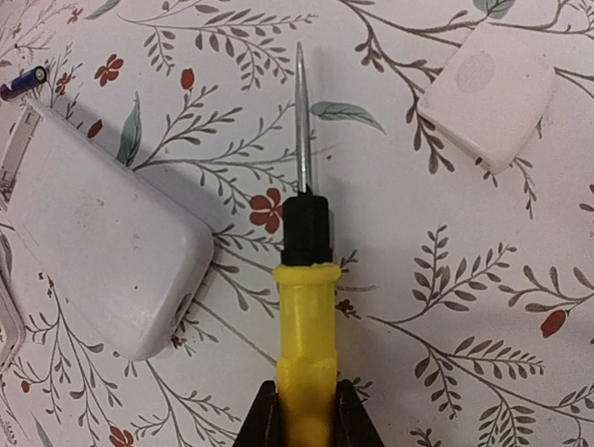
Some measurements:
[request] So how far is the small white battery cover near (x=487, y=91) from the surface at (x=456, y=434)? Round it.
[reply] Approximately 11 cm
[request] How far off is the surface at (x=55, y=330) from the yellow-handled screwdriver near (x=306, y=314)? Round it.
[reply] Approximately 13 cm
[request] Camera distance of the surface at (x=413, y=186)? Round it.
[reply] Approximately 10 cm
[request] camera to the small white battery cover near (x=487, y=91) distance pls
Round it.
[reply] Approximately 9 cm
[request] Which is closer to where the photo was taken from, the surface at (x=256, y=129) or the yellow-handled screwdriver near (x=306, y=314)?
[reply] The yellow-handled screwdriver near (x=306, y=314)
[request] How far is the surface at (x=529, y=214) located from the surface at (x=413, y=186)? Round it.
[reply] Approximately 4 cm
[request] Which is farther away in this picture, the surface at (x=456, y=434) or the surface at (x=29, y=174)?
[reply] The surface at (x=29, y=174)
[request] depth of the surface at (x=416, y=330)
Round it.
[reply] Approximately 9 cm
